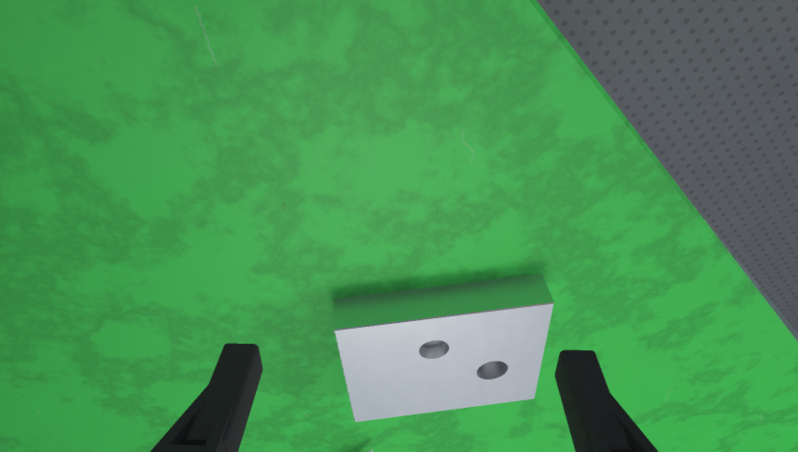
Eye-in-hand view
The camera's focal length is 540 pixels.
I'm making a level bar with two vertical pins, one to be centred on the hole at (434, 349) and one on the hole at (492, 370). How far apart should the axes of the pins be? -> 4.5 cm
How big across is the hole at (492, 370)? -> 1.9 cm
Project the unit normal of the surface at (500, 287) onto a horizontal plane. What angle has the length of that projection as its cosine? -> 0°
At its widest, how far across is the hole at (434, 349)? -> 1.7 cm
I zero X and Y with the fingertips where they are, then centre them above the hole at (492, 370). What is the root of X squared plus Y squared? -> 16.2 cm
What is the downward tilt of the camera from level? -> 48°
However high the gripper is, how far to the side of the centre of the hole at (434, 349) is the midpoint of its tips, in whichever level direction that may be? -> 12.6 cm
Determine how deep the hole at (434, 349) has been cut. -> 0.8 cm
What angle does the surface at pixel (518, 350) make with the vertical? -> 90°
